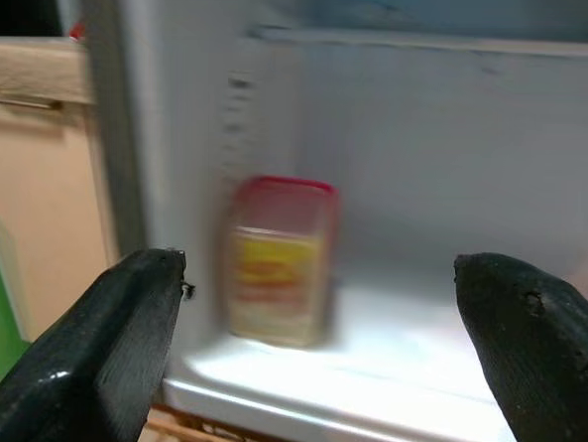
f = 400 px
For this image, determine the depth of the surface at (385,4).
about 14.4 in
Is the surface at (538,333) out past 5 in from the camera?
no
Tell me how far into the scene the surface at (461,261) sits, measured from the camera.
about 3.8 in
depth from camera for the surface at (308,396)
about 8.7 in
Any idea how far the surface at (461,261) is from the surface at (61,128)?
about 31.5 in
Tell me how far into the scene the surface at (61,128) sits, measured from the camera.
about 28.5 in
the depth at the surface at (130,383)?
about 2.7 in
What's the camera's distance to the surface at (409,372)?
about 9.3 in
